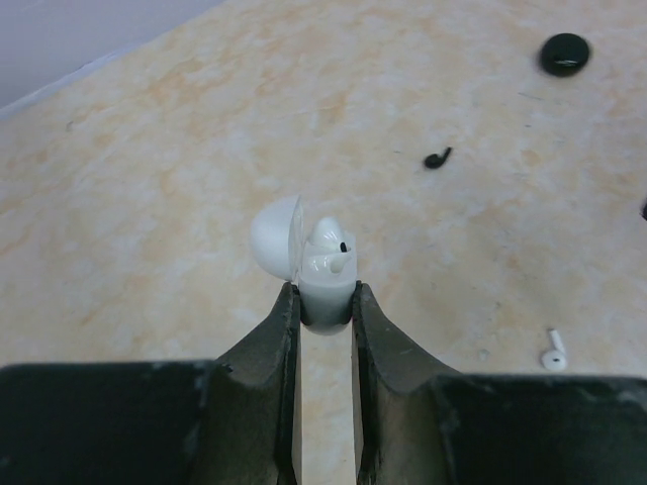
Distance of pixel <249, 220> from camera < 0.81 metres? Yes
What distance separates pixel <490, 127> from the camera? 0.396 metres
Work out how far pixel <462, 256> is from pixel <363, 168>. 0.129 metres
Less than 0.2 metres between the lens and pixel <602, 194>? No
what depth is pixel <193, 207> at 0.399 metres
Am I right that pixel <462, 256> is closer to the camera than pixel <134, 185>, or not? Yes
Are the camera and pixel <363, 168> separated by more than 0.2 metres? Yes
